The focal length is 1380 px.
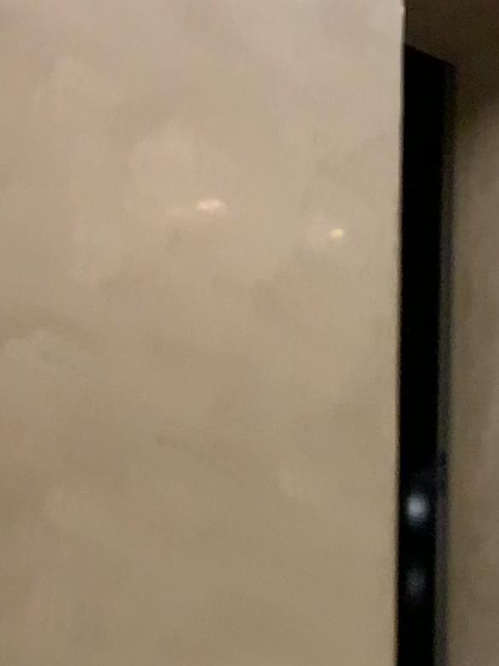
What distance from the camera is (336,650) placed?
126 inches

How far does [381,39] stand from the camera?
337cm

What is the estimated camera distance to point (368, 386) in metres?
3.33

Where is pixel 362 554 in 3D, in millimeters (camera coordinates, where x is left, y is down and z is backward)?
(-271, 532, -3305)

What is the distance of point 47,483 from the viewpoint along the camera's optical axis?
2.36 meters

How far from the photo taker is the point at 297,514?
3.05 metres

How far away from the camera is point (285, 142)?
301 centimetres

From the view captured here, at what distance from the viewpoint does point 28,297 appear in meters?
2.32

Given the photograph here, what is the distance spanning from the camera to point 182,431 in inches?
106

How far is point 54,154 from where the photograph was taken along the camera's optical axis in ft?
7.81
